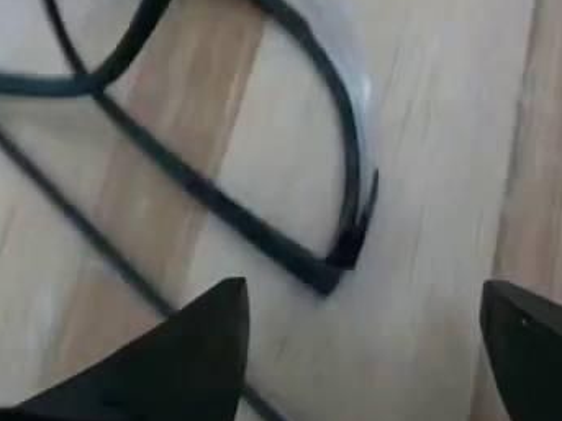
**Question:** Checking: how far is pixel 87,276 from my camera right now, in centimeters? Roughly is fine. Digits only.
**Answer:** 12

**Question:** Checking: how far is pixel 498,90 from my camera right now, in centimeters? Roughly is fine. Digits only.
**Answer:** 14

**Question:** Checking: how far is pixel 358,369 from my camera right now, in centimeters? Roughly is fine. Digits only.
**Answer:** 12

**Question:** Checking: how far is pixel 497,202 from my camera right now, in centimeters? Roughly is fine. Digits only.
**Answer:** 13

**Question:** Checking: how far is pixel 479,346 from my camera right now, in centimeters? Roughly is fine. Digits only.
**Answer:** 12

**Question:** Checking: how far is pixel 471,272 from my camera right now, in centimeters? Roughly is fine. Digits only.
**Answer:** 13

